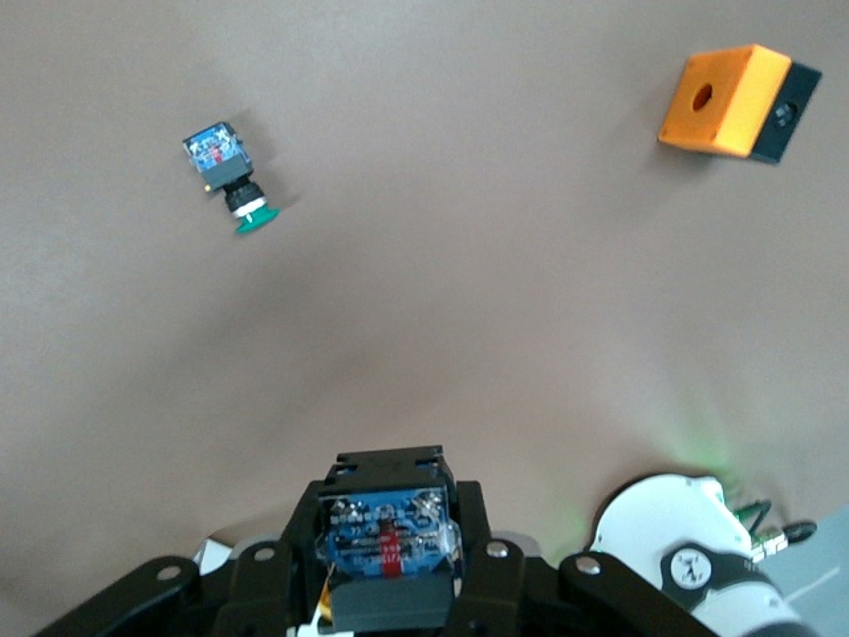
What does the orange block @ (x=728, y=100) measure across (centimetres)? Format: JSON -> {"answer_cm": 9.8}
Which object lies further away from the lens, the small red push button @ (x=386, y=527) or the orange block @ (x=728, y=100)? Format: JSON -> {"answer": "orange block"}
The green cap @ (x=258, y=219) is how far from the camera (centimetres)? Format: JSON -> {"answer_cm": 39.3}
